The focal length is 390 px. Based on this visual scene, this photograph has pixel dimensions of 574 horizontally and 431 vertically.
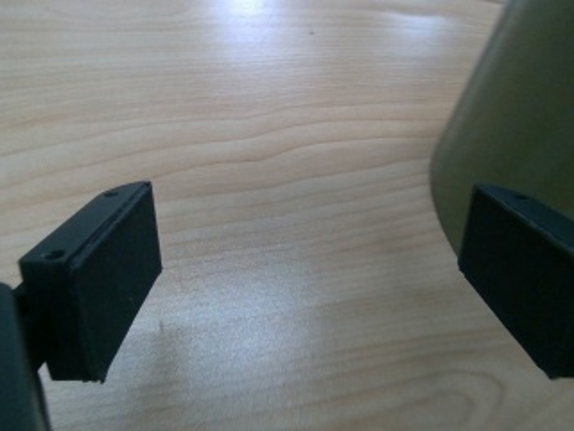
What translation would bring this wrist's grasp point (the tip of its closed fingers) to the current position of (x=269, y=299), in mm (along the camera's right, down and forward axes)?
(-11, 35, 33)

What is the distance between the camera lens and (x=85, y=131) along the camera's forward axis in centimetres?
17.3

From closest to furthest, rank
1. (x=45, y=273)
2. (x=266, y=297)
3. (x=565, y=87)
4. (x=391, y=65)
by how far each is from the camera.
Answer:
(x=45, y=273), (x=565, y=87), (x=266, y=297), (x=391, y=65)

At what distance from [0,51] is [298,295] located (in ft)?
0.63

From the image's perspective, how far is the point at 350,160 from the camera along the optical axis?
18.5 cm

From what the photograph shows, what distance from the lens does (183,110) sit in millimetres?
188

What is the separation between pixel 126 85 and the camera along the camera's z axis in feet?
0.63

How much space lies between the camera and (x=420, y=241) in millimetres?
164

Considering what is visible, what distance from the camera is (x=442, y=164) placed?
0.575ft

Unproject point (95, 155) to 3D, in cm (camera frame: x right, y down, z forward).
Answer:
(-8.2, -2.6, 16.6)

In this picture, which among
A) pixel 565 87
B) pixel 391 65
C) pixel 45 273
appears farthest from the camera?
pixel 391 65

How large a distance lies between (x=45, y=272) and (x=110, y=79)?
0.16 meters

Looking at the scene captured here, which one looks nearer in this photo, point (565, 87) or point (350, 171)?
point (565, 87)

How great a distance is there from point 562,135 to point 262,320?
11.1cm

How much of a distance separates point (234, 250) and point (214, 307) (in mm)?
24

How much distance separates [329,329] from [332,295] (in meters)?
0.01

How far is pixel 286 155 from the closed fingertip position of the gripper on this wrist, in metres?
0.08

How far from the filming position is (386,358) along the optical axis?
0.13 meters

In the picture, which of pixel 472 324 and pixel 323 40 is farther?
pixel 323 40

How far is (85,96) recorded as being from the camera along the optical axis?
185 mm

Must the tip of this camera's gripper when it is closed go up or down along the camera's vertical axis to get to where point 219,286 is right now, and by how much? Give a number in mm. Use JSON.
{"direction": "down", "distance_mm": 30}

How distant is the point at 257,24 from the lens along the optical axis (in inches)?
9.39

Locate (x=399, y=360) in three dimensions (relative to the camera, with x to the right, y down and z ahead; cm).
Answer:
(3.9, 5.0, 13.4)

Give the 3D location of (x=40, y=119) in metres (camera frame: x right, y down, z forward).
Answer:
(-0.110, -0.043, 0.173)

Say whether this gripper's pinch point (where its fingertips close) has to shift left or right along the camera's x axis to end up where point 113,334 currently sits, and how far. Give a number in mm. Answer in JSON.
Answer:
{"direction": "left", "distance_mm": 41}

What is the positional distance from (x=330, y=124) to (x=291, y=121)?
2.0 cm

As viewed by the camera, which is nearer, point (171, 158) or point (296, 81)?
point (171, 158)
